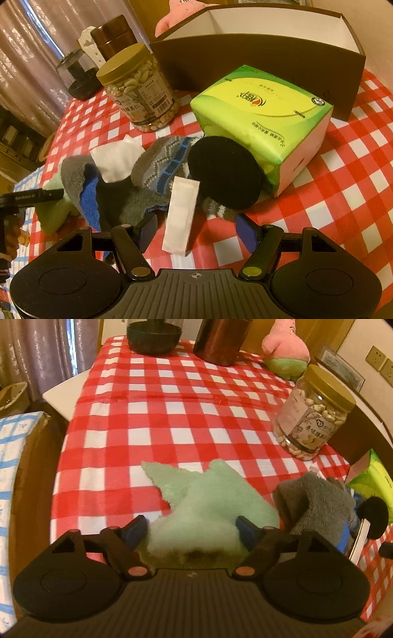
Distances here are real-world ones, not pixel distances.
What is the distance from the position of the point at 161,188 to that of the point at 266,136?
0.424 feet

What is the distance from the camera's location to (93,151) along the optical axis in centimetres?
25.1

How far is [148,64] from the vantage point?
25.7 centimetres

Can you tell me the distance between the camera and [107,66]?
0.253 metres

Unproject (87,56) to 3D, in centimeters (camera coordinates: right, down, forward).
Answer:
(-34.3, -33.4, 46.6)

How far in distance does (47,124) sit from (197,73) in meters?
2.035

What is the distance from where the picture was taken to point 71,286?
0.135 ft

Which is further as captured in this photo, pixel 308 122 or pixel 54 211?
pixel 54 211

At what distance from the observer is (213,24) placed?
417 mm

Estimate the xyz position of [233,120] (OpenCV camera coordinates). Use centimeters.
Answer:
(3.5, -3.6, 17.3)

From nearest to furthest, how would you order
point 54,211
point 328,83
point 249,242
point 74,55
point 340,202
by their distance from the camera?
point 249,242, point 340,202, point 328,83, point 54,211, point 74,55

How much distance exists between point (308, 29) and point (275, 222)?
0.426 metres

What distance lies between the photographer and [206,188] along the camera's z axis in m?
0.196

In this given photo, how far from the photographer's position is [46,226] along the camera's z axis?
23.3 cm

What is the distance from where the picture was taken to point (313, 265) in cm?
5.4

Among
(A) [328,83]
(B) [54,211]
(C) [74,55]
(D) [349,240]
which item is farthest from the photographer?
(C) [74,55]

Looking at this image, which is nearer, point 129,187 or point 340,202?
point 340,202

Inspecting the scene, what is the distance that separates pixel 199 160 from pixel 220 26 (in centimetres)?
43.2

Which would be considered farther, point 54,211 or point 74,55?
point 74,55

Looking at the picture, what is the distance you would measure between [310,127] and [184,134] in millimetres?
194

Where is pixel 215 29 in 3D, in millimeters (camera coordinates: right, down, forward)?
(52, -358, 430)

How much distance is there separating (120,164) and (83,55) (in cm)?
46.7

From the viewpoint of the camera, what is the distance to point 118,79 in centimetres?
24.1
